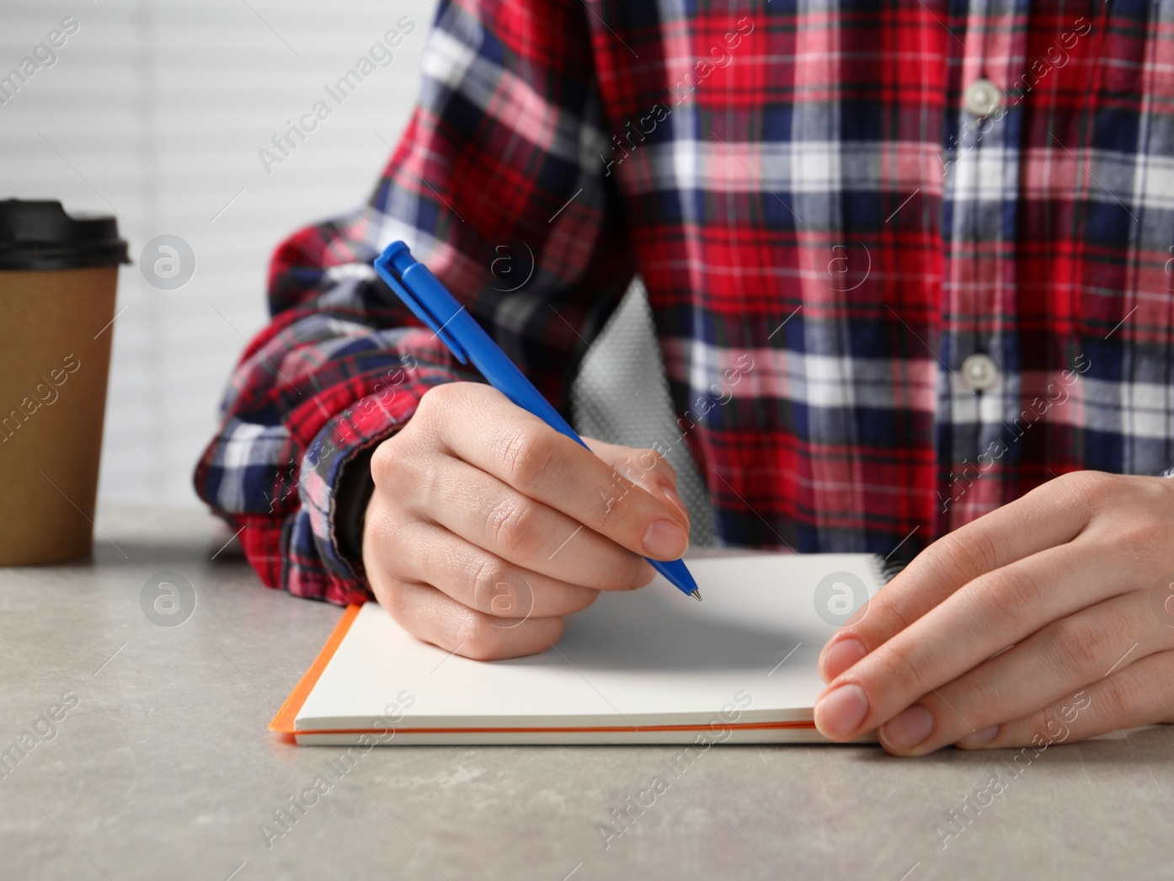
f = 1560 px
Pick the larger object: the blue ballpoint pen located at <485, 357> or the pen clip.
=> The blue ballpoint pen, I'd say.
What depth does the camera see the notebook at?
=> That's 42.3 cm.
